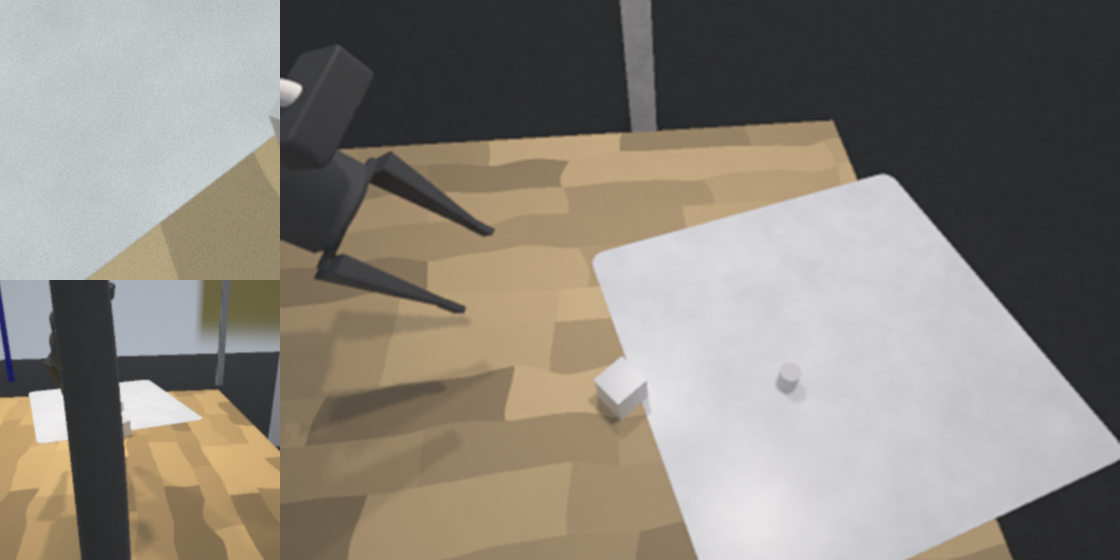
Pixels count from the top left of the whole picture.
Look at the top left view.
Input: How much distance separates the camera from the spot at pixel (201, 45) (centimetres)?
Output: about 36.4cm
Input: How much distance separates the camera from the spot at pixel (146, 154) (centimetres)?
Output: about 34.8cm
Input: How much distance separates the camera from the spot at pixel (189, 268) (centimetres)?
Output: about 31.6cm
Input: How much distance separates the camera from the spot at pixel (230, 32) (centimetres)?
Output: about 36.2cm
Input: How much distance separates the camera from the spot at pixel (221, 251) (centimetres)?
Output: about 31.4cm
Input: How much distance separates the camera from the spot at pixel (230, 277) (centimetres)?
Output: about 30.8cm
